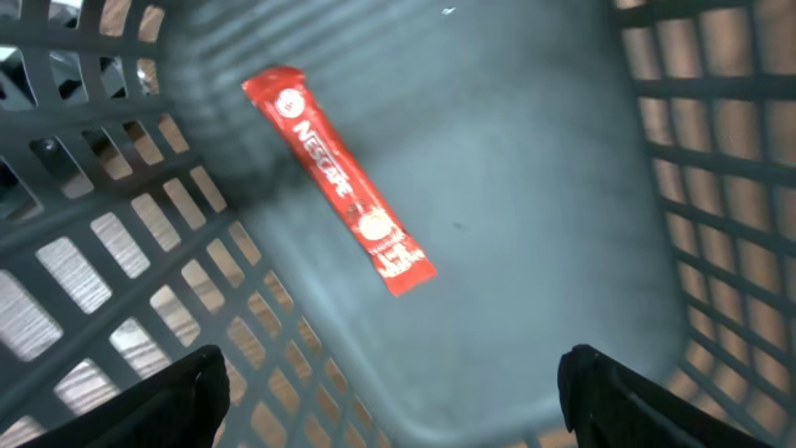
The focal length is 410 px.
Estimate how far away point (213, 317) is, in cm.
18.7
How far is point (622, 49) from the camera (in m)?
0.21
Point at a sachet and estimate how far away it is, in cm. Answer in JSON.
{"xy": [338, 178], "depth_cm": 23.9}
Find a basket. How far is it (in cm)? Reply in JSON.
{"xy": [101, 249], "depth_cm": 14.5}
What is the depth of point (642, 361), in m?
0.29
